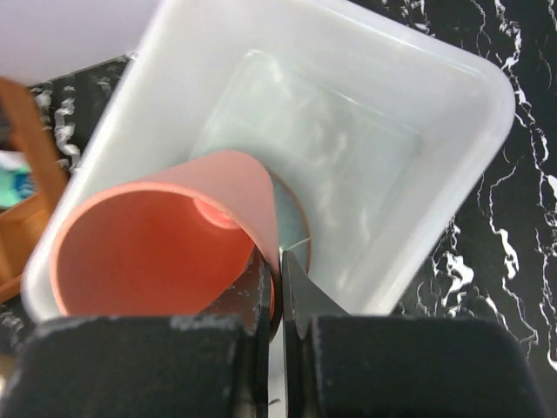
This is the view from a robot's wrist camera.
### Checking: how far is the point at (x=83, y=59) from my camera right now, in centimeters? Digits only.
44.9

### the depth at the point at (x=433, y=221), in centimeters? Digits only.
25.8

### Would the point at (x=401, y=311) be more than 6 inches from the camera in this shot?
yep

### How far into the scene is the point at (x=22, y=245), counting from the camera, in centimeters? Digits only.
45.9

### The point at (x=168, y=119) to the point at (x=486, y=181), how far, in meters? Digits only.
0.348

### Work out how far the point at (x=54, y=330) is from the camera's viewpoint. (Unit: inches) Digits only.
1.3

